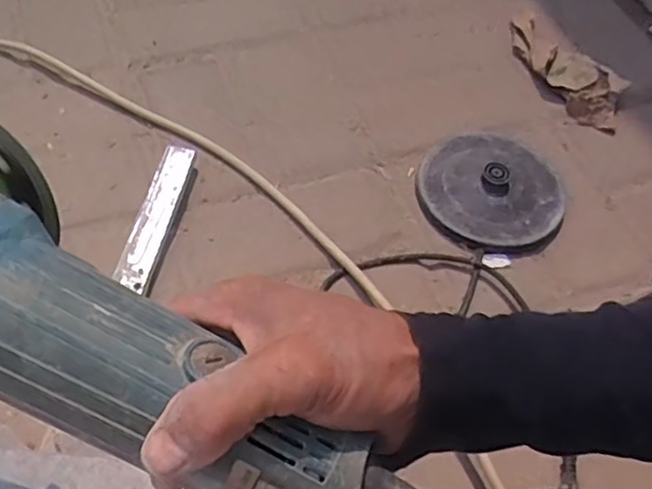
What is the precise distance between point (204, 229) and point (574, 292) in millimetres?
354

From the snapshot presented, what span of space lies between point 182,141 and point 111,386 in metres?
0.483

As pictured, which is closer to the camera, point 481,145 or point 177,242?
point 177,242

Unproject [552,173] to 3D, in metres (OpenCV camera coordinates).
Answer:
(0.237, -0.075, 0.688)

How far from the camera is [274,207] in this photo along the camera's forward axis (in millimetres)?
650

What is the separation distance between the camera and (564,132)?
0.728 meters

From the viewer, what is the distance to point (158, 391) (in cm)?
24.5

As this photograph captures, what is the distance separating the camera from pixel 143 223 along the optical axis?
0.615 m

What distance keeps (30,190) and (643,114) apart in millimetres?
682

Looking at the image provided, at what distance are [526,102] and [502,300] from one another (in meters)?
0.268

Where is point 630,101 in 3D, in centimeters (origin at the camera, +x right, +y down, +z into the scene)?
(34.9, -16.4, 75.4)

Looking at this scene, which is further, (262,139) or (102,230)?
(262,139)

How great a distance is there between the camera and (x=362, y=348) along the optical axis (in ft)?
0.821

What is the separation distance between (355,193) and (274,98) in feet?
0.507

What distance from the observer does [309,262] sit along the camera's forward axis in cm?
61.5

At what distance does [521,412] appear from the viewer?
0.281m

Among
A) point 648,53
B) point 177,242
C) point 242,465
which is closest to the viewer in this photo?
point 242,465

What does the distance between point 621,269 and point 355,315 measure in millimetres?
462

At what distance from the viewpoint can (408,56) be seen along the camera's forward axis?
799 mm

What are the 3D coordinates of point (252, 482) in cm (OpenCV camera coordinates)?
(-2.7, 8.9, 24.5)

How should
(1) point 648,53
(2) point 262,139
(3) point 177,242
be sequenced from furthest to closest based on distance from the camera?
(1) point 648,53, (2) point 262,139, (3) point 177,242

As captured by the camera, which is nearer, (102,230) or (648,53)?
(102,230)

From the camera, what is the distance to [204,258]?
61.5 centimetres
